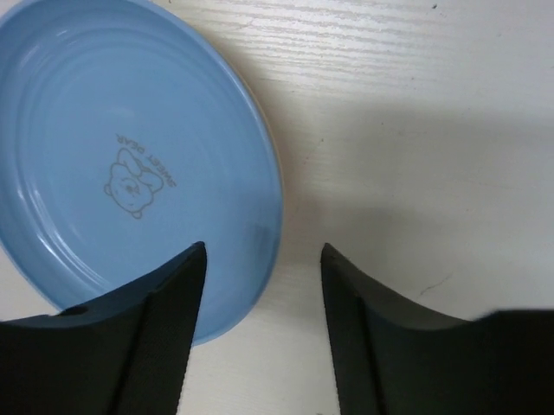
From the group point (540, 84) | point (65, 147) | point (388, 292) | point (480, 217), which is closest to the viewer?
point (388, 292)

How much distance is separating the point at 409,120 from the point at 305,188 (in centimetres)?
6.5

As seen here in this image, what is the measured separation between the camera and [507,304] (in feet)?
0.62

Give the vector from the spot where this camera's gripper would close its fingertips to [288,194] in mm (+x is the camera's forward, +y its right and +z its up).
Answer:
(48, 13, 27)

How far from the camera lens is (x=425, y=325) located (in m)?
0.06

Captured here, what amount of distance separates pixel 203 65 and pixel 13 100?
0.404 feet

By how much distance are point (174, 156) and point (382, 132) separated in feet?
0.39

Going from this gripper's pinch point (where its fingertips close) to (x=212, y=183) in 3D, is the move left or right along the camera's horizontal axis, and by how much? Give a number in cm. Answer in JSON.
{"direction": "left", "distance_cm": 3.2}

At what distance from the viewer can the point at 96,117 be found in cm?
19.9

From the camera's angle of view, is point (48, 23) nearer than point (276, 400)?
Yes

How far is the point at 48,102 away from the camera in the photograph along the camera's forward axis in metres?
0.20

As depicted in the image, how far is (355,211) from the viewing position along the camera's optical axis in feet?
0.63

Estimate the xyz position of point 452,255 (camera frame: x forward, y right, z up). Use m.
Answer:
(0.187, 0.097, -0.024)

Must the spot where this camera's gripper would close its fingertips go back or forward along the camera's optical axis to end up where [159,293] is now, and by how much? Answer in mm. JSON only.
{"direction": "back", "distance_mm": 58}

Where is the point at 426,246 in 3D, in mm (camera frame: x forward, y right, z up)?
(189, 83, -19)

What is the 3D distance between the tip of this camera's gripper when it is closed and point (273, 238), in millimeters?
31

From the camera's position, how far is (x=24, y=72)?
0.19m

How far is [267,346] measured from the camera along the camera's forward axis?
238 mm

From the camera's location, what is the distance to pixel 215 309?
0.691 feet

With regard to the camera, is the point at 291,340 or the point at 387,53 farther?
the point at 291,340

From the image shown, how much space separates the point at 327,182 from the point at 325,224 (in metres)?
0.03

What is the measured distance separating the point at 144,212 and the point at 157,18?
0.370 feet

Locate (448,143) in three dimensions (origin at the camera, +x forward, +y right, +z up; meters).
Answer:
(0.169, 0.086, 0.035)

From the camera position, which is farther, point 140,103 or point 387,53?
point 140,103

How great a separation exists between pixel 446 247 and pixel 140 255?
190 mm

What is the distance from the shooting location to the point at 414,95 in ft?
0.54

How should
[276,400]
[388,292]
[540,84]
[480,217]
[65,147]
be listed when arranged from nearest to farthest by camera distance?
[388,292], [540,84], [480,217], [65,147], [276,400]
